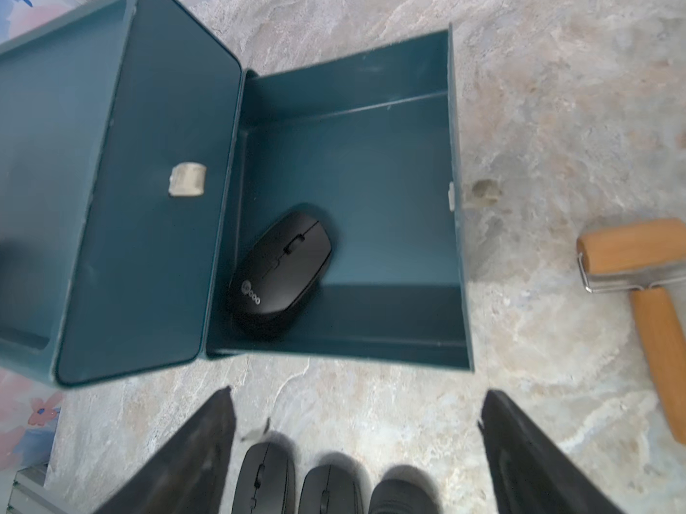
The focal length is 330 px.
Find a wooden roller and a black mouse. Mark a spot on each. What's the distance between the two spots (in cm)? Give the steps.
Wooden roller: at (630, 248), depth ≈ 22.8 cm
Black mouse: at (283, 266), depth ≈ 23.9 cm
Offset across the image ≈ 24.6 cm
Depth offset = 23.9 - 22.8 = 1.1 cm
Straight-line distance = sqrt(offset across the image^2 + depth offset^2) = sqrt(24.6^2 + 1.1^2) = 24.6 cm
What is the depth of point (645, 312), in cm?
22.4
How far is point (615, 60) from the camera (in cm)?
28.3
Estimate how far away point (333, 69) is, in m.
0.228
